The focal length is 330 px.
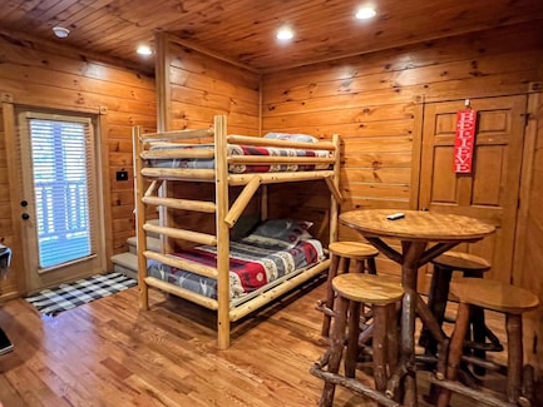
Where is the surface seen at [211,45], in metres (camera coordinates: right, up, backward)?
(-0.66, 1.69, -3.41)

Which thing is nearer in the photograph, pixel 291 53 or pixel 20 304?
pixel 20 304

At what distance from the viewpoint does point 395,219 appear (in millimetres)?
2148

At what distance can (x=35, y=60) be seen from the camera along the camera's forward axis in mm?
3096

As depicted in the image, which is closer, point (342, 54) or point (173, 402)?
point (173, 402)

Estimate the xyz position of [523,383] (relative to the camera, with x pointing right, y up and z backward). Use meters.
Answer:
(1.29, -0.94, -1.81)

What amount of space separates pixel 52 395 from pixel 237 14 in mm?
3056

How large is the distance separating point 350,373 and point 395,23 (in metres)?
2.86

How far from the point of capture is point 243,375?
2166 mm

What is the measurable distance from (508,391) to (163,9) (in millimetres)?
3350

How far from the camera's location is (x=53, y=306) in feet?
9.97

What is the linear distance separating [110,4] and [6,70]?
1365 mm

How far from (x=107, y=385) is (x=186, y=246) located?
1.50 m

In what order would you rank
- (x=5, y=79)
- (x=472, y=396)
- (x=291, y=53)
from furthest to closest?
(x=291, y=53), (x=5, y=79), (x=472, y=396)

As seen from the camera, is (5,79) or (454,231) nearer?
(454,231)

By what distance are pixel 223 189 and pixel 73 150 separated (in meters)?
2.37

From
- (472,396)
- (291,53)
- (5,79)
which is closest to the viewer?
(472,396)

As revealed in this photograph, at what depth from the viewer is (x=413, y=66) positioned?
3.41 meters

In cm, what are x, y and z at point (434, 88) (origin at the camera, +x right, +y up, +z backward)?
(159, 114, -333)

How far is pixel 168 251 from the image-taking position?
311 centimetres

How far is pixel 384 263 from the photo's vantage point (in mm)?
3825

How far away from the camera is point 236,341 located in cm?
257

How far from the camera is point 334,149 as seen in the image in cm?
379
